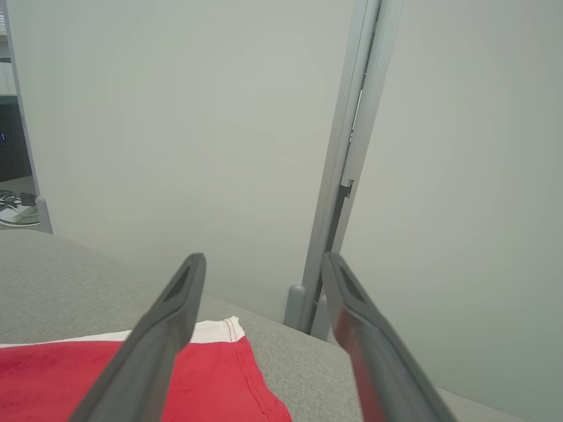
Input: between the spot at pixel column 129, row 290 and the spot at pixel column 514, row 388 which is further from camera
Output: the spot at pixel column 514, row 388
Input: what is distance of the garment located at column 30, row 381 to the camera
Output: 19.1 cm
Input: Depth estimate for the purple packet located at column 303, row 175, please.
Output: I don't see a purple packet.
